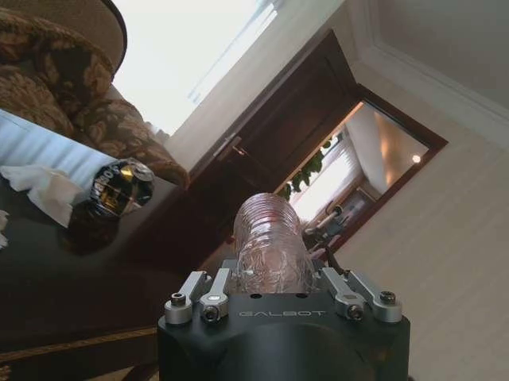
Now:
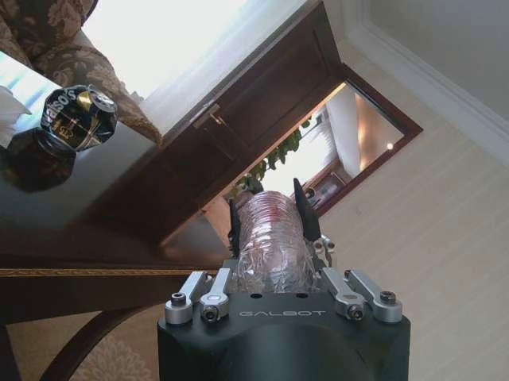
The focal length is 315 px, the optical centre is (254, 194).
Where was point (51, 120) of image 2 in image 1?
[99, 193]
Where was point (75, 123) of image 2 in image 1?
[118, 192]
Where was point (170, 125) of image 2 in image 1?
[195, 159]
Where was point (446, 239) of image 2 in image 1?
[486, 253]
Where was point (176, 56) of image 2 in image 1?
[197, 93]
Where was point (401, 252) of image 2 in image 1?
[438, 269]
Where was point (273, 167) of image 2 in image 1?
[298, 190]
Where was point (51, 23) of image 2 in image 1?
[86, 83]
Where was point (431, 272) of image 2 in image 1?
[473, 290]
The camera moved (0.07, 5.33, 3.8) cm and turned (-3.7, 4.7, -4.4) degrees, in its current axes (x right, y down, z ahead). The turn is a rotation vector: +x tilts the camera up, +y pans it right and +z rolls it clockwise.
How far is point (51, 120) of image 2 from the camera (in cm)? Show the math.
Same point in image 1: (99, 193)
Lens distortion: small
With the camera's turn undone = (99, 193) rotated by (3.7, -4.7, 4.4) degrees = (66, 159)
Disparity in y = 159 - 120 = 39 px
Pixels from centre = 159 - 194 = -35 px
Depth = (focal length · move down - pixels from centre · move ahead) / disparity = (315 · 5.33 - (-35) · 3.8) / 39 = (1678.95 - (-133)) / 39 = 1811.95 / 39 = 46.5 cm
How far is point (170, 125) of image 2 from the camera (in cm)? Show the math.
Same point in image 1: (195, 159)
Lens distortion: small
With the camera's turn undone = (195, 159) rotated by (3.7, -4.7, 4.4) degrees = (171, 132)
Disparity in y = 132 - 125 = 7 px, too small to triangulate
Depth ≈ 232.1 cm
